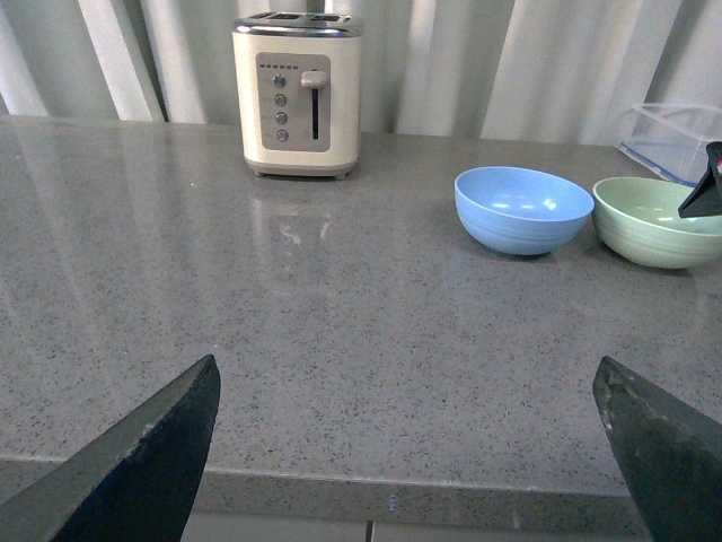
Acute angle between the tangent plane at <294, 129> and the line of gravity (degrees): 2
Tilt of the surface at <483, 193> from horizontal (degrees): 64
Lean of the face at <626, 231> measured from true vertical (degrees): 17
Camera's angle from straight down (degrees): 59
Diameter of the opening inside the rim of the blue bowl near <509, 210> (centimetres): 12.4
